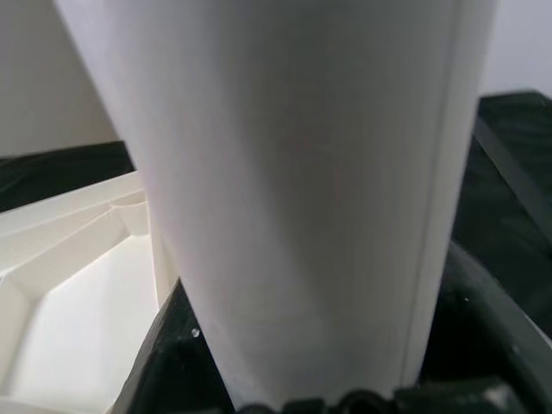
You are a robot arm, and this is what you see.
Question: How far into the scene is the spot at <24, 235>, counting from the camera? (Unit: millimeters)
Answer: ~289 mm

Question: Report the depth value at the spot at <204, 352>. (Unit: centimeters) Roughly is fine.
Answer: ~6 cm

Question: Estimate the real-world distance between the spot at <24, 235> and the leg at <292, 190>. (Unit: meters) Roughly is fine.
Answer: ~0.32 m

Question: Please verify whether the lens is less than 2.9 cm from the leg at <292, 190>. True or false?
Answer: false

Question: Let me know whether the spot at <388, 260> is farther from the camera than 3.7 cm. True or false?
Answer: true

